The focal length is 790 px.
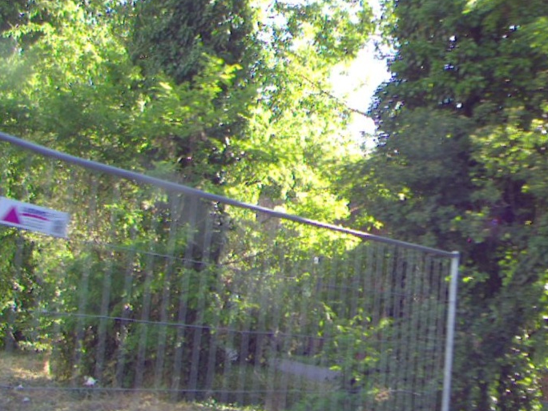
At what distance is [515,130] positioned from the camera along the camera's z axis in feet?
22.4

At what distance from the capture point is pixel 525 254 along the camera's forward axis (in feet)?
23.0

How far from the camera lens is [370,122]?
7871 millimetres

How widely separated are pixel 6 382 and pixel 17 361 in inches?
86.7

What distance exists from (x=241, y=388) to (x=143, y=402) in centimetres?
366

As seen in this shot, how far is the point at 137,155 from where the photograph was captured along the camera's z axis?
31.6 feet

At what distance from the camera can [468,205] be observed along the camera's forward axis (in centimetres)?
763

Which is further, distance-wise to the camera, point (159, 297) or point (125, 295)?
point (159, 297)

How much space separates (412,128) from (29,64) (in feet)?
20.0

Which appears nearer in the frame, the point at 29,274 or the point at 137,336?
the point at 137,336

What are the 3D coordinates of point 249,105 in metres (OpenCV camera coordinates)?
(-0.23, -0.98, 8.40)

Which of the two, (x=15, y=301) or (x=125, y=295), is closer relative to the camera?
(x=125, y=295)

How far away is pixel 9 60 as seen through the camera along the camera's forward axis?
1396cm

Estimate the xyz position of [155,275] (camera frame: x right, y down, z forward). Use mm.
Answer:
(-1490, 867, 10253)

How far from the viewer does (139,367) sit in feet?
33.9

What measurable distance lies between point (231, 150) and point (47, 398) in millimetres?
3560

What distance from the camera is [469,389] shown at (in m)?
6.91

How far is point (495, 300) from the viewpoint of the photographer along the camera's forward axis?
712 centimetres

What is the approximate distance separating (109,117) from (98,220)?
1.17 meters

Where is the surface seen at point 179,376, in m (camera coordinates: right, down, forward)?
(-1.18, 2.06, 9.89)

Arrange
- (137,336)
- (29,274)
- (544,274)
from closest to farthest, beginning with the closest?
1. (544,274)
2. (137,336)
3. (29,274)

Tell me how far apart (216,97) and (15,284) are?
15.4 feet

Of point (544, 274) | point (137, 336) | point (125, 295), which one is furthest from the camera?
point (137, 336)
